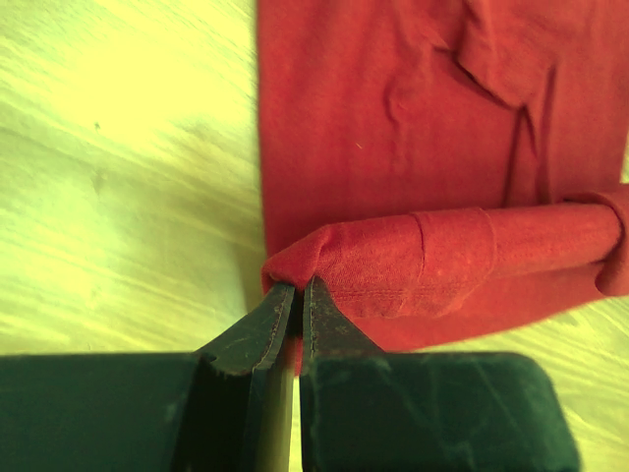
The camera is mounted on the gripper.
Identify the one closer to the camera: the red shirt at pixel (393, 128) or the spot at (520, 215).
The spot at (520, 215) is closer.
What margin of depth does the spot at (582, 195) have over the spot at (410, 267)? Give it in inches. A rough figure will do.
Looks like 3 inches.
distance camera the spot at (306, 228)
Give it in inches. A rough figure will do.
Around 9 inches.
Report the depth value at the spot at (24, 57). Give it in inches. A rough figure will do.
About 6 inches.
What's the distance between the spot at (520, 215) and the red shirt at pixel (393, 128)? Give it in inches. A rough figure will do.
approx 3 inches
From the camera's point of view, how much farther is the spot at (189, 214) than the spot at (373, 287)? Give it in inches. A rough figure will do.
Around 2 inches, I think.
